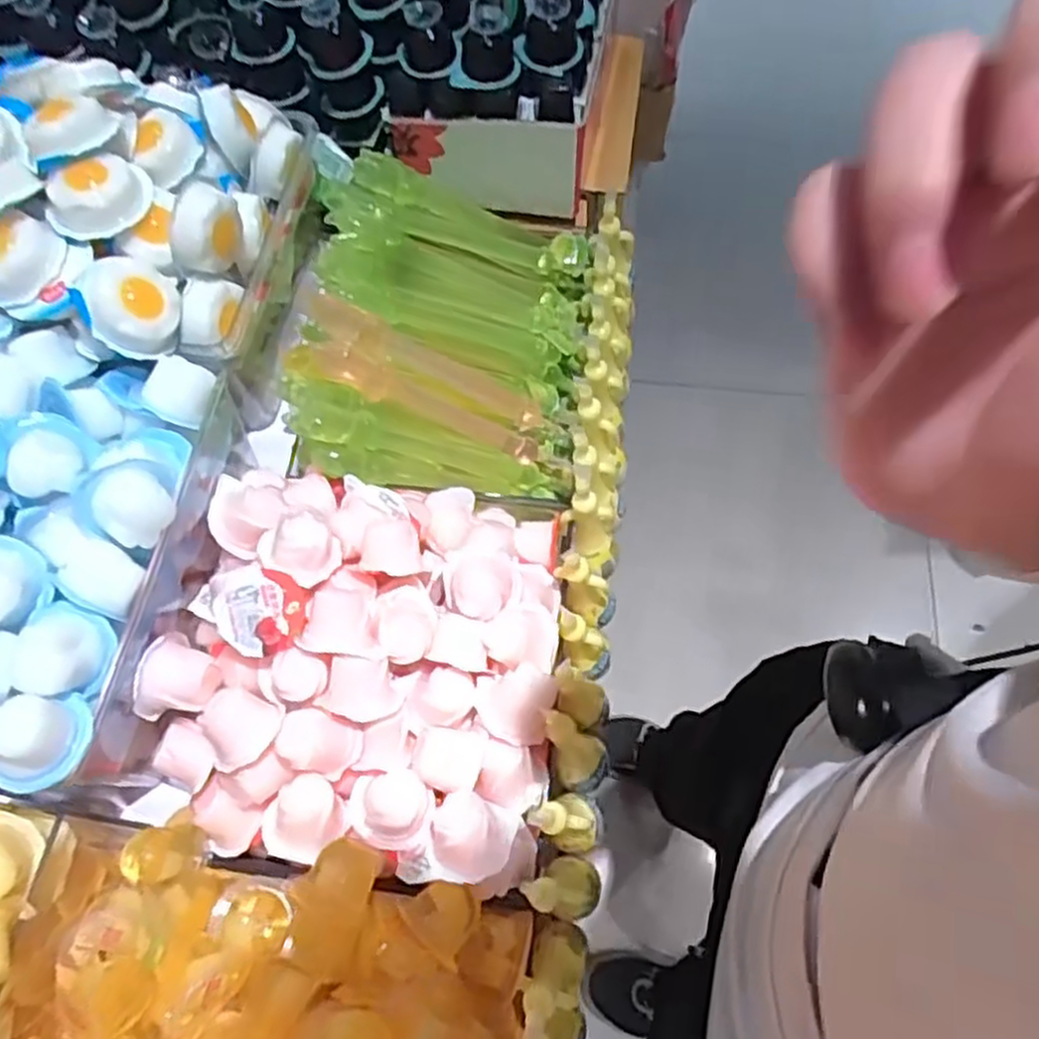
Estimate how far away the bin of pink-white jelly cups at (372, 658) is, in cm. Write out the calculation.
Edges: (132, 680), (554, 680)
Real size ≈ 30.6 cm
Size in pixels = 554 - 132 = 422 px
Focal length ≈ 790 px
Depth = focal length * real size / size in pixels = 790 * 30.6 / 422 = 57.3 cm
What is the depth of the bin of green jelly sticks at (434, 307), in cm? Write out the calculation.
Edges: (395, 157), (397, 487)
Real size ≈ 29.8 cm
Size in pixels = sqrt((397 - 395)^2 + (487 - 157)^2) = 330 px
Depth = focal length * real size / size in pixels = 790 * 29.8 / 330 = 71.3 cm
